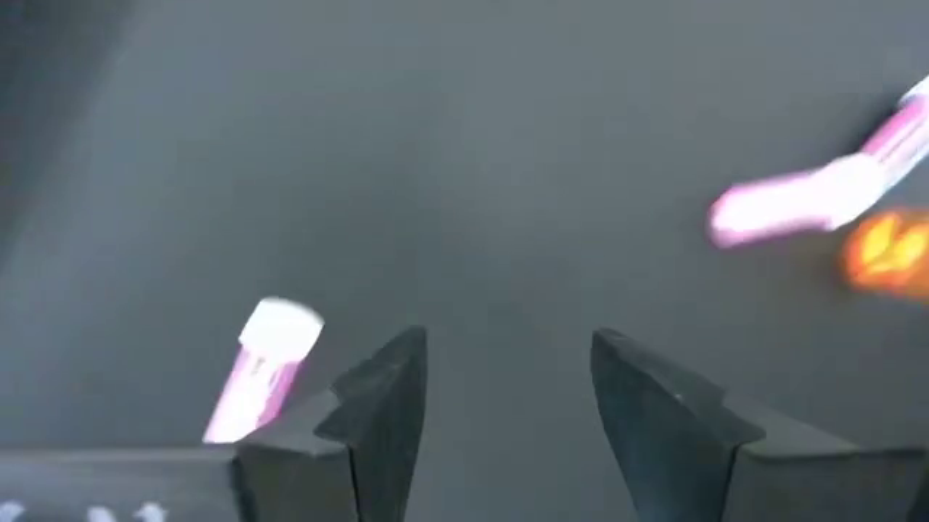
How far sideways, vertically and forward or back is the pink bottle at (810, 200) from the tool tip? Report lengths in mm.
Answer: 149 mm right / 9 mm up / 119 mm forward.
Looking at the gripper, is the pink-filled bottle at (282, 328) off to its left or its right?
Answer: Left.
How far to go forward till I'm level with the pink-filled bottle at (282, 328)? Report lengths in mm.
Answer: Roughly 77 mm.
